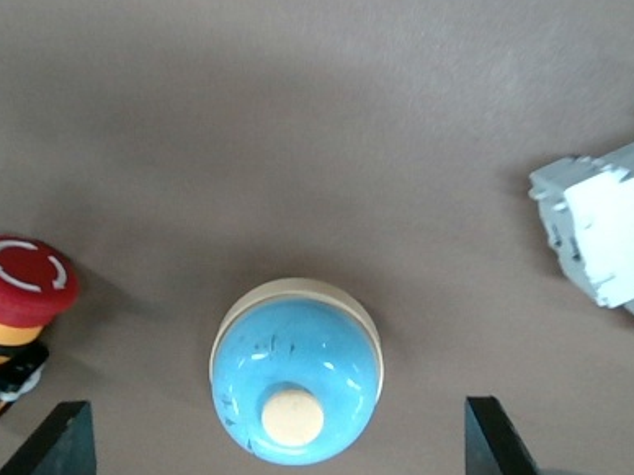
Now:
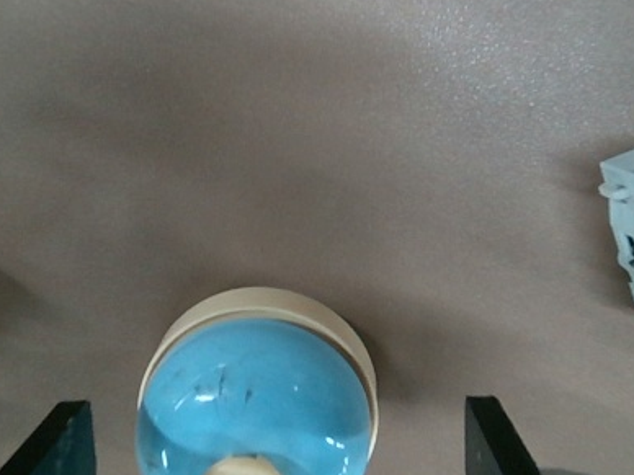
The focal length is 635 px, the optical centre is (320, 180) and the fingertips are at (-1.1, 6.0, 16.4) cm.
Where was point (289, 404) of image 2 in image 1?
[320, 356]
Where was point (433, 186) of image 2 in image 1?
[412, 197]
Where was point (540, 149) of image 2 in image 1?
[486, 166]
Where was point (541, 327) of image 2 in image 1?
[497, 295]
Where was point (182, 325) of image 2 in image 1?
[239, 307]
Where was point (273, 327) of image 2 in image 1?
[305, 304]
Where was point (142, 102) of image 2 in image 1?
[198, 146]
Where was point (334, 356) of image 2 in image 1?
[349, 323]
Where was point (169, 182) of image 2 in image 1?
[222, 205]
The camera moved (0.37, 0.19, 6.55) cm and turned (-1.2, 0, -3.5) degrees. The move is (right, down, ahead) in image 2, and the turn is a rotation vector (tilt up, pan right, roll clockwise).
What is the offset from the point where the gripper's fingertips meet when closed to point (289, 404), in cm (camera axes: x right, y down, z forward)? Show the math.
Match in image 1: (320, 356)
Lens distortion: small
Corrected for the turn = (320, 356) rotated by (1.2, 0, 3.5) degrees = (310, 341)
Disparity in y = 341 - 404 = -63 px
Pixels from centre = 341 - 180 = 161 px
Depth = (focal length * move down - pixels from centre * move ahead) / disparity = (635 * 0.19 - 161 * 6.55) / (-63) = (120.65 - 1054.55) / (-63) = -933.9 / (-63) = 14.8 cm
Right of the camera = (x - centre x) * depth / focal length = (289 - 320) * 14.8 / 635 = -0.7 cm
Down from the camera = (y - centre y) * depth / focal length = (404 - 180) * 14.8 / 635 = 5.2 cm
Offset = (right, down, depth) - fingertips = (-0.7, 5.2, 14.8) - (-1.1, 6.0, 16.4) = (0.4, -0.8, -1.6) cm
If I closed now, would that point be between the fingertips? yes
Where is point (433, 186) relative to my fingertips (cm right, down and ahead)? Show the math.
Match in image 1: (412, 197)
Lens distortion: small
Corrected for the turn = (412, 197) rotated by (1.2, 0, 3.5) degrees = (411, 189)
Disparity in x = 411 - 433 = -22 px
Pixels from centre = 411 - 320 = 91 px
Depth = (focal length * move right - pixels from centre * move ahead) / disparity = (635 * 0.37 - 91 * 6.55) / (-22) = (234.95 - 596.05) / (-22) = -361.1 / (-22) = 16.4 cm
Right of the camera = (x - centre x) * depth / focal length = (433 - 320) * 16.4 / 635 = 2.9 cm
Down from the camera = (y - centre y) * depth / focal length = (186 - 180) * 16.4 / 635 = 0.2 cm
Offset = (right, down, depth) - fingertips = (2.9, 0.2, 16.4) - (-1.1, 6.0, 16.4) = (4.0, -5.8, 0.0) cm
If I closed now, would that point be between the fingertips? no
